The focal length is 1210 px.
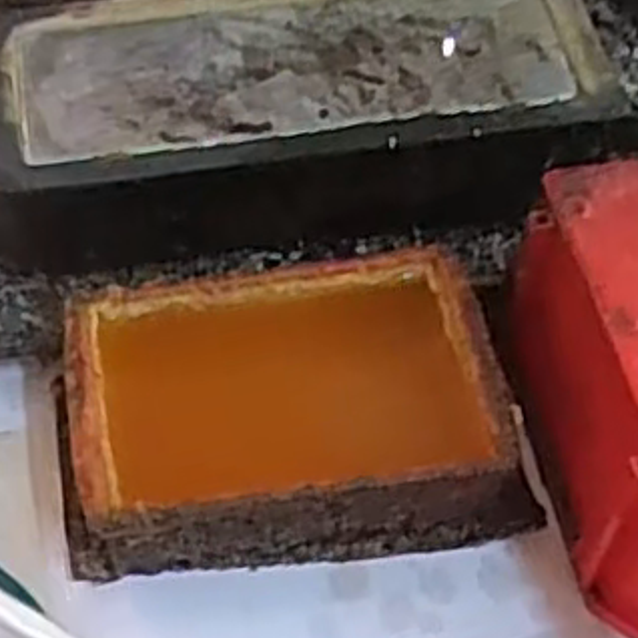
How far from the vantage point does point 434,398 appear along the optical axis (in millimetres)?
596

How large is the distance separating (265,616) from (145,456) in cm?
10.2

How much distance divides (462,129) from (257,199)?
0.115m

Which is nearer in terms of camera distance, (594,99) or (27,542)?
(27,542)

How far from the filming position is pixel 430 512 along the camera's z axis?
1.885 feet

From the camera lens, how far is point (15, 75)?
661 millimetres

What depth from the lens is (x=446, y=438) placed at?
0.594 m

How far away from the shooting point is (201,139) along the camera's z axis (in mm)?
642

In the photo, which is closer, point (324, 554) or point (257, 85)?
point (324, 554)

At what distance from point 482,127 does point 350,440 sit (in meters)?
0.183

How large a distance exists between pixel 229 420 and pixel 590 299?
0.186 meters

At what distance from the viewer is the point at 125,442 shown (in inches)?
23.90

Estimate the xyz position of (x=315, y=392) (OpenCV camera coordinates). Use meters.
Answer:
(-0.002, 0.037, 0.608)

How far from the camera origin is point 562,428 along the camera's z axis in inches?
23.62

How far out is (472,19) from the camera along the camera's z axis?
706mm

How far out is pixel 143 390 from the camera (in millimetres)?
606

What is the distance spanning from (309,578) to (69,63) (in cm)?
31.2

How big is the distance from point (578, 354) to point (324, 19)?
25.7 centimetres

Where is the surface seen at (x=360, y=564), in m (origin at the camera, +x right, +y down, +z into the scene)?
(0.020, 0.120, 0.589)

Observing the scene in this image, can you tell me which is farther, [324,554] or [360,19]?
[360,19]

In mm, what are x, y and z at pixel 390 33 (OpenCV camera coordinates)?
(39, -159, 692)
